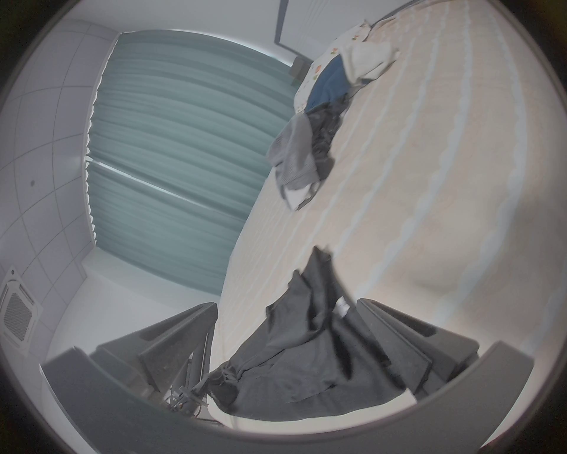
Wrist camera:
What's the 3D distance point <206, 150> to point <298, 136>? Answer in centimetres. About 140.5 centimetres.
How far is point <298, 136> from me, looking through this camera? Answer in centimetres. About 32.4 centimetres.
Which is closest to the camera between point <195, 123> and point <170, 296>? Point <195, 123>.
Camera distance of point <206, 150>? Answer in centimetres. About 133.7 centimetres.
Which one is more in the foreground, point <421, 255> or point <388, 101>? Point <421, 255>.
